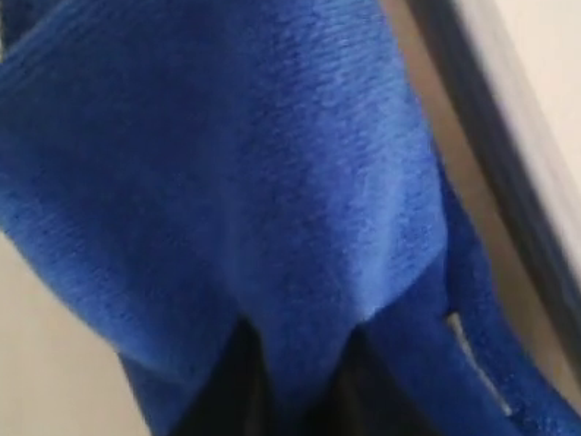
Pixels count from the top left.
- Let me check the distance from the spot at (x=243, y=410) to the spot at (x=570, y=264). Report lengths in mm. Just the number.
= 85
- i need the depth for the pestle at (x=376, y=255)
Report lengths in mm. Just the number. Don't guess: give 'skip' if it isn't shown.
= skip
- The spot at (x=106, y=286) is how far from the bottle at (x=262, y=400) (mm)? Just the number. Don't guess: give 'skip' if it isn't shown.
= skip
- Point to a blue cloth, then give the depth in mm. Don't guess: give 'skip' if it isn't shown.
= (x=218, y=125), 105mm
